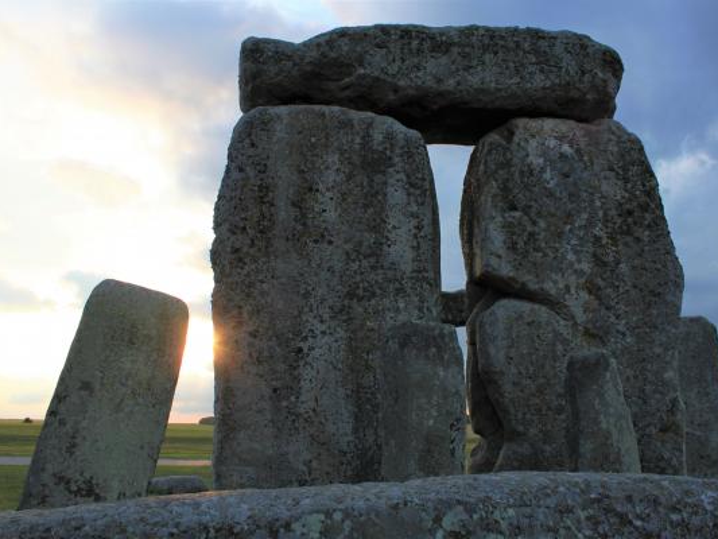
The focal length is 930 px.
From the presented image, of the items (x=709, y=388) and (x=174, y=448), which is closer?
(x=709, y=388)

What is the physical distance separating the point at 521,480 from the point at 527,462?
559 cm

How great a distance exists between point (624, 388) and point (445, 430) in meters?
2.92

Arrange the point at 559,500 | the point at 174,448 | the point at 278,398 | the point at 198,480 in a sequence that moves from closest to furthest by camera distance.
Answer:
the point at 559,500, the point at 278,398, the point at 198,480, the point at 174,448

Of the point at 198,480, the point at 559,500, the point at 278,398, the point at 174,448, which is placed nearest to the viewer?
the point at 559,500

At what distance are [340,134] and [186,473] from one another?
6.00 metres

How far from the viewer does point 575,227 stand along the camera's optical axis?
7.91 m

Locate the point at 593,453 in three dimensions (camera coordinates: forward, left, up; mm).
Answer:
(5829, -1474, -1156)

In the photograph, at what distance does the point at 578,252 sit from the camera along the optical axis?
7.87 meters

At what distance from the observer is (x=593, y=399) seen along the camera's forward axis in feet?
19.4

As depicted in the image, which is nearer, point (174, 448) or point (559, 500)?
point (559, 500)

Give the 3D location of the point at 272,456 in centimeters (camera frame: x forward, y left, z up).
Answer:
(676, 63, -136)

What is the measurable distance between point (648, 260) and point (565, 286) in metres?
0.81

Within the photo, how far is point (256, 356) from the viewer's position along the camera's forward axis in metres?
6.91

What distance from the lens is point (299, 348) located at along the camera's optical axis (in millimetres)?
6914

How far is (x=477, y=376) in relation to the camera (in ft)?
27.6

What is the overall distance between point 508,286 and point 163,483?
137 inches

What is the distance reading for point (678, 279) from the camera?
26.5 ft

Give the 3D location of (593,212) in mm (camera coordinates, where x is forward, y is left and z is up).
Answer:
(7974, -2016, 492)

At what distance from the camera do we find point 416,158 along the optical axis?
24.3ft

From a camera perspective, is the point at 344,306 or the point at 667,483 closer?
the point at 667,483

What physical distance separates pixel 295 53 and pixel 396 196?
1.52 metres

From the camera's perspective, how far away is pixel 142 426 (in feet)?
16.1
